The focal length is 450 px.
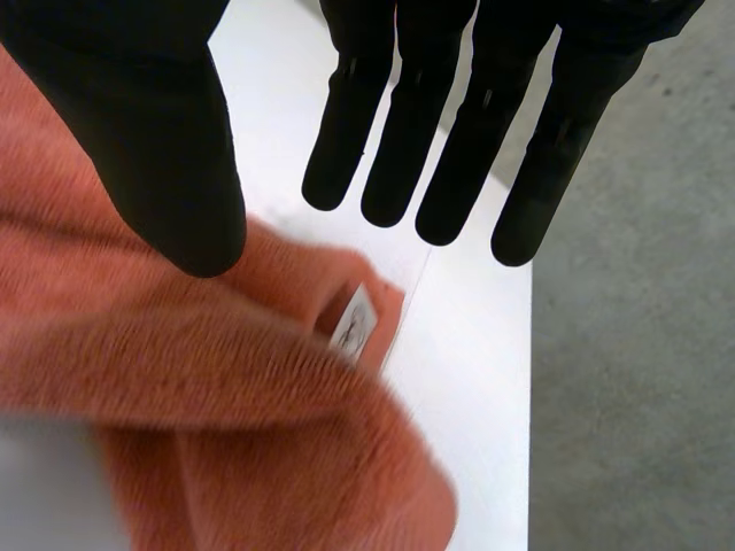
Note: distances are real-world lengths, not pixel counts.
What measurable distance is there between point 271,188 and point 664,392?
0.756 metres

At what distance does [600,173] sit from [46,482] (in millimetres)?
654

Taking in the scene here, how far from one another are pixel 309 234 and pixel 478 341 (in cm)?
16.0

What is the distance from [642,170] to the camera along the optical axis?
1.909 feet

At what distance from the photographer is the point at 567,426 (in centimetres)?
88.3

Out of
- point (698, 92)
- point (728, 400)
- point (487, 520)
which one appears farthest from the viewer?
point (728, 400)

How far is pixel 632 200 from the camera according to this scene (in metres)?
0.608

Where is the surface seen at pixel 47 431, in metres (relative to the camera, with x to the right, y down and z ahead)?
(-0.114, 0.058, 0.162)

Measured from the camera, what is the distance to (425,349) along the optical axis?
315 mm

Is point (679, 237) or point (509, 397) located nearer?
point (509, 397)

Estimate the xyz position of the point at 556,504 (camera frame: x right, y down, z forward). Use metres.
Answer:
(0.440, 0.531, 1.023)

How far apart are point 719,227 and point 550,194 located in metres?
0.621

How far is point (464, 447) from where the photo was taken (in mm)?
282

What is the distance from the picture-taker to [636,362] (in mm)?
740

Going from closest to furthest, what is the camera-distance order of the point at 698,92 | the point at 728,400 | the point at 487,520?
the point at 487,520, the point at 698,92, the point at 728,400

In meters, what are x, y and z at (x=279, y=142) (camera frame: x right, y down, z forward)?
(-0.065, -0.099, 0.348)

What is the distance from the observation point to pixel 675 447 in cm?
79.5

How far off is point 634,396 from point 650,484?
9.18 inches

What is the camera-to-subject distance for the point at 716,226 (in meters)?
0.582

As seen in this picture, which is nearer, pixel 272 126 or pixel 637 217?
pixel 272 126

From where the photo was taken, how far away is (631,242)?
0.640 m

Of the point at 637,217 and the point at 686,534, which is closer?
the point at 637,217

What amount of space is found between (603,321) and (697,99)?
1.153 ft
